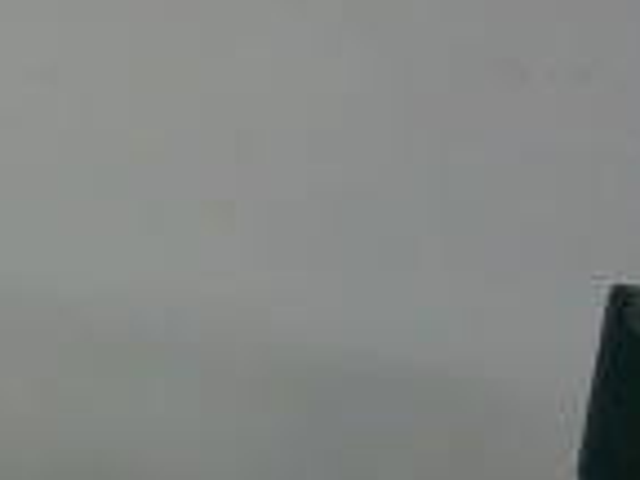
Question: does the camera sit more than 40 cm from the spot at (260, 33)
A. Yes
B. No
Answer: B. No

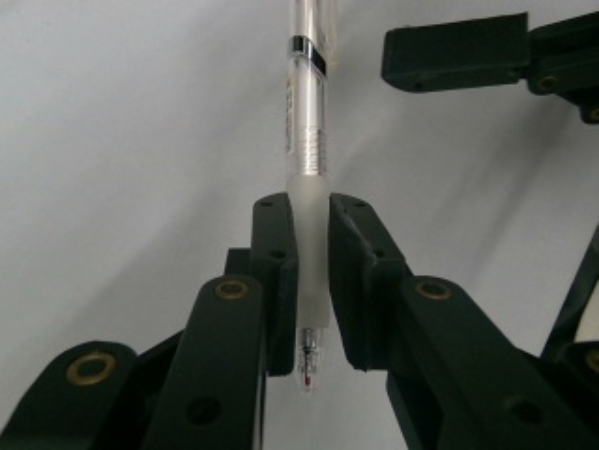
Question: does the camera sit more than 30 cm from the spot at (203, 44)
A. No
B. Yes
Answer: A. No

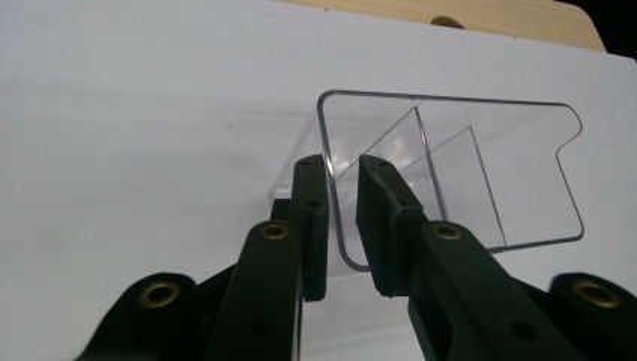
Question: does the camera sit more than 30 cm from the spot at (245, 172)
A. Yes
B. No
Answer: B. No

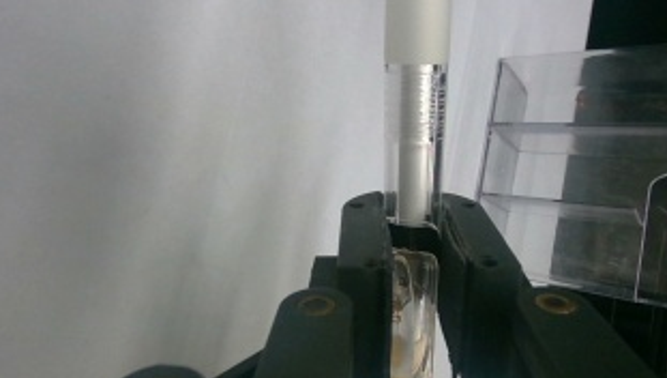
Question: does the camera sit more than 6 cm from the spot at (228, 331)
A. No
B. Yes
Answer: B. Yes

